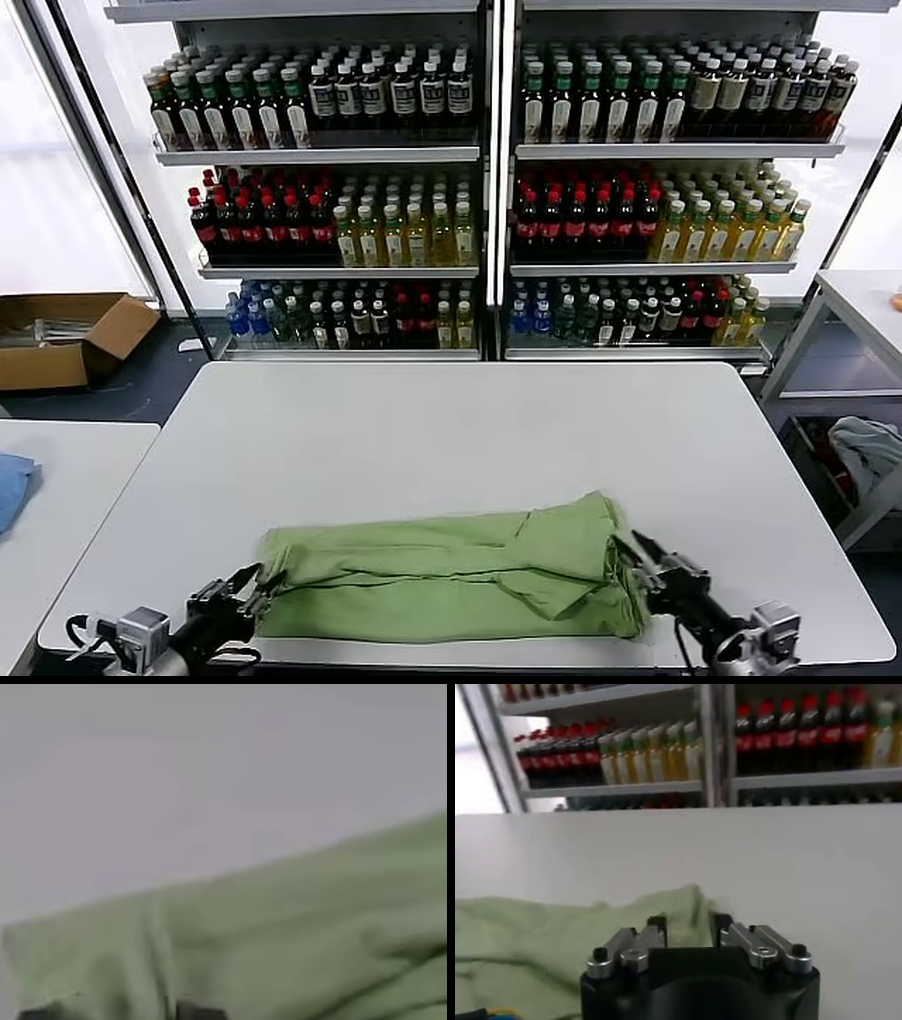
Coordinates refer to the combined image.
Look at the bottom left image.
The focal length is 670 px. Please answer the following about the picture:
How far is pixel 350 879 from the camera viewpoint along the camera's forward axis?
330 millimetres

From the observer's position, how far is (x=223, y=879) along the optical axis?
0.327 m

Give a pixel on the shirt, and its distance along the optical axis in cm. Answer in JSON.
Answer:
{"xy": [445, 943], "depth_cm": 30.1}

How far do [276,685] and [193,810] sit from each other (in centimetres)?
18.4

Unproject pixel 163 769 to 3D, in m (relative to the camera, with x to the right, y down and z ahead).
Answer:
(-0.040, -0.052, 0.429)

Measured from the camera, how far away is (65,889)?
0.332 m

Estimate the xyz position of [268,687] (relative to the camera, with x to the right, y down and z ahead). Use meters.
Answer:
(0.032, -0.127, 0.534)

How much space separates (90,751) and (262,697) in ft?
0.491

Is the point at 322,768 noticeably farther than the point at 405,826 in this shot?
Yes

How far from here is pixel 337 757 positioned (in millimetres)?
458

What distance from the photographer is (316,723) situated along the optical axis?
492mm

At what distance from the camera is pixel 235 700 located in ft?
1.681

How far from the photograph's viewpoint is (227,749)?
456mm

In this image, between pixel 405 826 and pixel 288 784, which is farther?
pixel 288 784

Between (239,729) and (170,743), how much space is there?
0.052 meters

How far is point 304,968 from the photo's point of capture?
0.277 m

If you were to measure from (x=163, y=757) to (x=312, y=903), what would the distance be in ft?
0.559

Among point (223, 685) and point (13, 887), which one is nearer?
point (13, 887)
